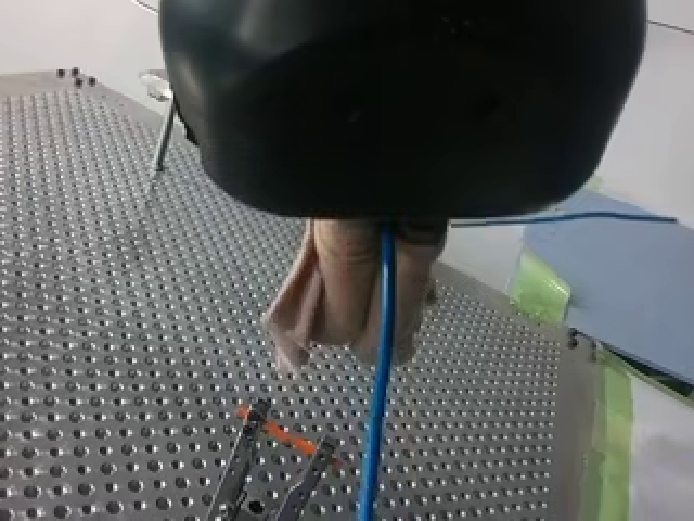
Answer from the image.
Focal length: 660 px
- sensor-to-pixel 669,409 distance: 29.9 inches
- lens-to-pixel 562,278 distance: 37.5 inches
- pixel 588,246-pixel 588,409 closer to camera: pixel 588,409
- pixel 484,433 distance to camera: 22.5 inches
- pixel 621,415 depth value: 27.5 inches
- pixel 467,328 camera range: 28.9 inches
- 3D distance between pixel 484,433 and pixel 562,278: 17.4 inches
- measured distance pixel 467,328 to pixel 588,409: 5.8 inches
